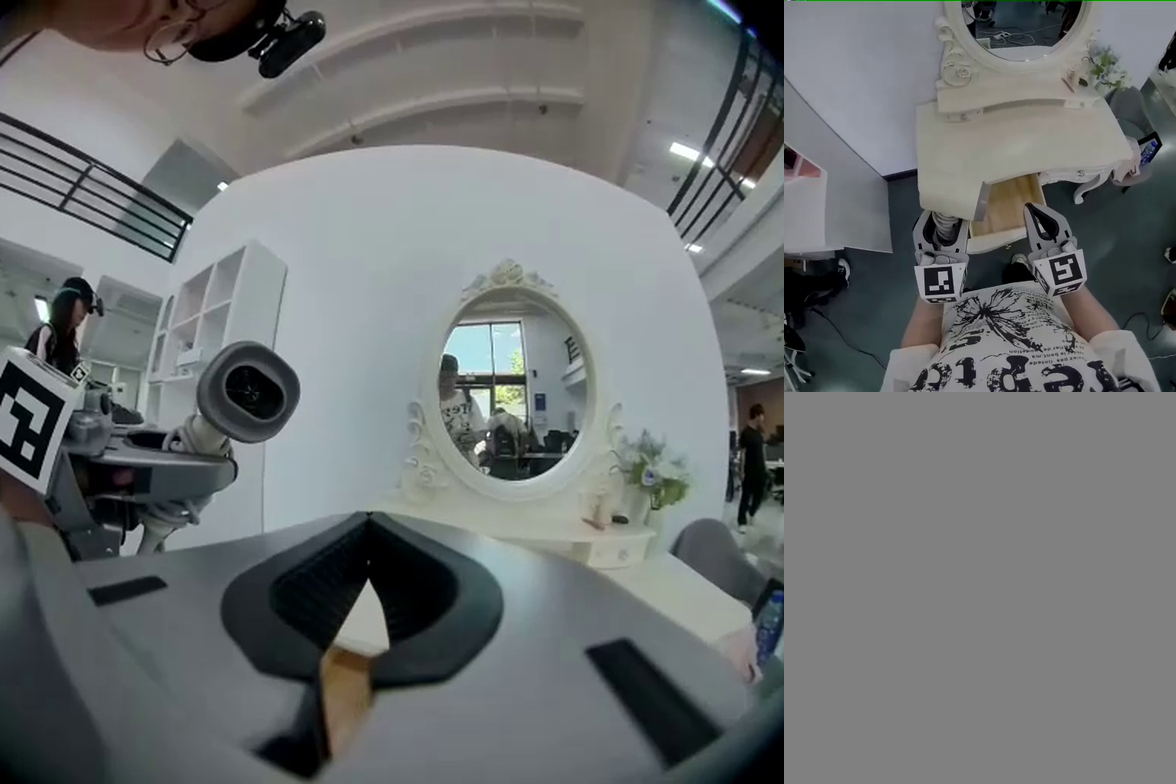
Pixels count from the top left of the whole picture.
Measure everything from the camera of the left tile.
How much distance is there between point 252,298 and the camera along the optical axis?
86.2 cm

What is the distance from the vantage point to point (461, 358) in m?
0.714

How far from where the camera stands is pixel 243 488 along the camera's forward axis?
815 millimetres

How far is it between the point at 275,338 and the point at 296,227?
69.6 centimetres

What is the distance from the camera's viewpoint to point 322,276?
943 millimetres

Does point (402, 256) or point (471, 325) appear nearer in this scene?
point (471, 325)

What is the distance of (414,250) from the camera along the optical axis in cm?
80.6

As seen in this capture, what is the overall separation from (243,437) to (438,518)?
0.600m

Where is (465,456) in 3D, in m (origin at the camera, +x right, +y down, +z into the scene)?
(0.221, 0.186, 0.662)

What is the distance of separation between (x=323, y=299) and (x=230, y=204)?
2006 mm

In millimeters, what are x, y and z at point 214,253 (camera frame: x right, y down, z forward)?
(-1444, -1166, 1423)

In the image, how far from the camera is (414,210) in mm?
840

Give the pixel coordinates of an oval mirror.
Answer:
(508, 389)

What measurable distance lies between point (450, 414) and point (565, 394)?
0.351 m

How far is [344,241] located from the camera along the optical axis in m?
0.936

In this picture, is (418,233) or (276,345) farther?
(276,345)

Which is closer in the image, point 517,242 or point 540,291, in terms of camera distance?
point 540,291

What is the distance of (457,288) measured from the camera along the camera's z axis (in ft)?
2.393
